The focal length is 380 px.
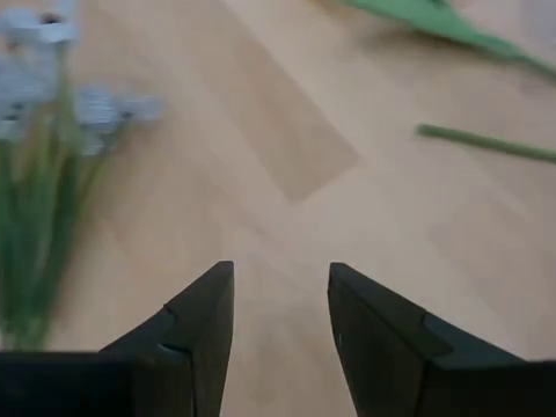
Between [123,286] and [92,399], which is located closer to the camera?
[92,399]

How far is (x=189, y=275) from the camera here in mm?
199

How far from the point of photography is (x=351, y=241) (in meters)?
0.198

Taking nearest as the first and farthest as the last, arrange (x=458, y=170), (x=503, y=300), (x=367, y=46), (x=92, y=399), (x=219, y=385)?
(x=92, y=399)
(x=219, y=385)
(x=503, y=300)
(x=458, y=170)
(x=367, y=46)

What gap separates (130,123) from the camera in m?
0.231

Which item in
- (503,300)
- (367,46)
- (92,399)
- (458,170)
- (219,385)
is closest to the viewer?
(92,399)

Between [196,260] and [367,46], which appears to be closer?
[196,260]

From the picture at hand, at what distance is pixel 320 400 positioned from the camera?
18.1cm

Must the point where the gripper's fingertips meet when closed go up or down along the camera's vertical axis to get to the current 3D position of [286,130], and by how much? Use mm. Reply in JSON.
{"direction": "up", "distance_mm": 65}

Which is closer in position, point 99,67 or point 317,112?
point 317,112

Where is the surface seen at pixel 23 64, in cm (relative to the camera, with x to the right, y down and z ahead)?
(-13.9, -7.9, 19.3)

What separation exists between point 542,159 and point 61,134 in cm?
26.1

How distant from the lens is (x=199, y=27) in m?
0.256

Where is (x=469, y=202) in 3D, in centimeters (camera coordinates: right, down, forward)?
(9.8, -0.3, 20.0)

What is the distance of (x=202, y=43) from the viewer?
0.250 m

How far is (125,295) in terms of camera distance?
0.645ft

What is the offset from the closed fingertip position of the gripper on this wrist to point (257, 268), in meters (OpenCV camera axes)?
(-0.013, 0.013, 0.090)

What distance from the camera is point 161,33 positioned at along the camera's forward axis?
25.7 centimetres

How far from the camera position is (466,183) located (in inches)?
8.02

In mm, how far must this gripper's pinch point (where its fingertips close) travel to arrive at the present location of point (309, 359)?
97

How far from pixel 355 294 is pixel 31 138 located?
21.3cm

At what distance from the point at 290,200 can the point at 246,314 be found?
0.065 meters

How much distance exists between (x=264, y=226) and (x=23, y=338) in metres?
0.143

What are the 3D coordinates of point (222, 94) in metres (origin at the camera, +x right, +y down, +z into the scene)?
(-0.035, -0.072, 0.235)

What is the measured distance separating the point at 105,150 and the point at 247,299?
0.123 m

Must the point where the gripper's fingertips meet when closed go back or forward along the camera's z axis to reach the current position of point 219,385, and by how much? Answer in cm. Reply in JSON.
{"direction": "back", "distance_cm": 2.7}

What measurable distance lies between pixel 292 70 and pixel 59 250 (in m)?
0.176
